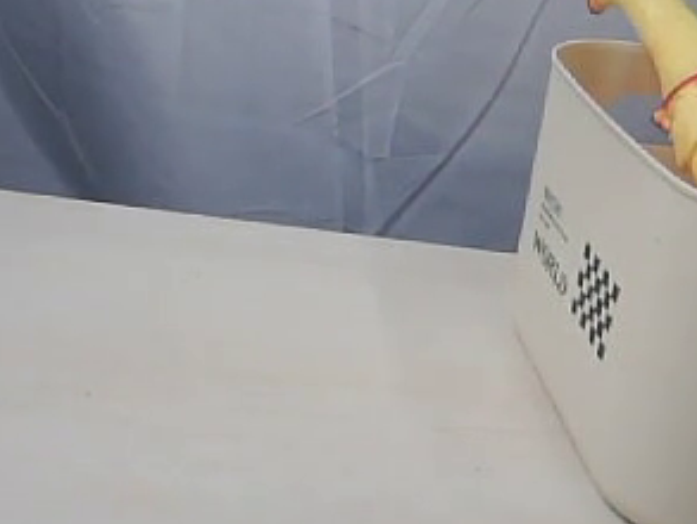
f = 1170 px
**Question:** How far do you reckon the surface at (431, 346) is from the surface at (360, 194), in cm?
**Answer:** 28.7 cm

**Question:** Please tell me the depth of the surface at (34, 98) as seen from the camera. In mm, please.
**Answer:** 891 mm

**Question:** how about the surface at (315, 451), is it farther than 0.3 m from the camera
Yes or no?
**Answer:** yes

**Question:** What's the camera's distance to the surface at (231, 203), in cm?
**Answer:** 88.8 cm

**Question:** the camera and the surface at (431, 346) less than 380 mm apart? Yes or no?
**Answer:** no

